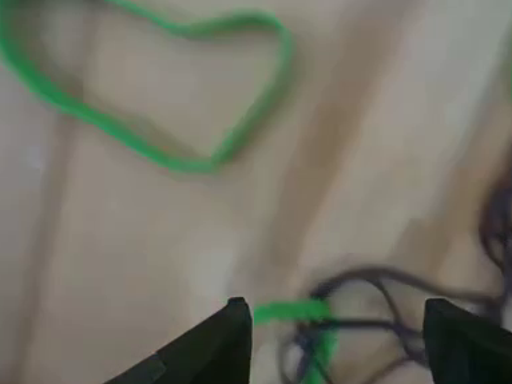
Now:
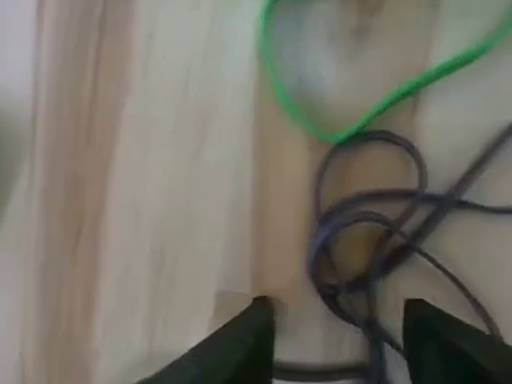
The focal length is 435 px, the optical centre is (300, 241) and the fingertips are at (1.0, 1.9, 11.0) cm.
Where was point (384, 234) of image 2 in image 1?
out of view
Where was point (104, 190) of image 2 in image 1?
[358, 123]
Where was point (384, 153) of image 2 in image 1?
out of view
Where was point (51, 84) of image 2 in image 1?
[354, 28]
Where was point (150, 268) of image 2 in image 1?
[365, 194]
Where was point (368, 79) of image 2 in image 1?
out of view
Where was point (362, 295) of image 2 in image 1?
[511, 244]
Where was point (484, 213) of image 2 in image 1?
out of view
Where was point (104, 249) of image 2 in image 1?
[341, 170]
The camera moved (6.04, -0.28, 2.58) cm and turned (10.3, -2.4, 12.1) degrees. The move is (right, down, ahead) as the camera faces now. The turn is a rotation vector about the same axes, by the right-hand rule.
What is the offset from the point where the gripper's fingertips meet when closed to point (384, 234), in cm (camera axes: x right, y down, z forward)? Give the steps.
Same point in image 1: out of view, so can't triangulate
Estimated depth ≈ 10.8 cm
Right of the camera = (x - centre x) × depth / focal length = (384 - 300) × 10.8 / 435 = 2.1 cm
Down from the camera = (y - centre y) × depth / focal length = (234 - 241) × 10.8 / 435 = -0.2 cm
Offset = (right, down, depth) - fingertips = (2.1, -0.2, 10.8) - (1.0, 1.9, 11.0) = (1.1, -2.1, -0.2) cm
Between the fingers? no
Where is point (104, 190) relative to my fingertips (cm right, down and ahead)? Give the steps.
Same point in image 1: (358, 123)
Lens distortion: small
Corrected for the turn = (358, 123) rotated by (-10.3, 2.4, -12.1) degrees = (357, 192)
Shift in x = 357 - 104 = 253 px
Pixels from centre = 357 - 300 = 57 px
Depth = (focal length × move right - pixels from centre × move ahead) / shift = (435 × 6.04 - 57 × 2.58) / 253 = (2627.4 - 147.06) / 253 = 2480.34 / 253 = 9.8 cm
Right of the camera = (x - centre x) × depth / focal length = (104 - 300) × 9.8 / 435 = -4.4 cm
Down from the camera = (y - centre y) × depth / focal length = (190 - 241) × 9.8 / 435 = -1.1 cm
Offset = (right, down, depth) - fingertips = (-4.4, -1.1, 9.8) - (1.0, 1.9, 11.0) = (-5.4, -3.0, -1.2) cm
Between the fingers? no
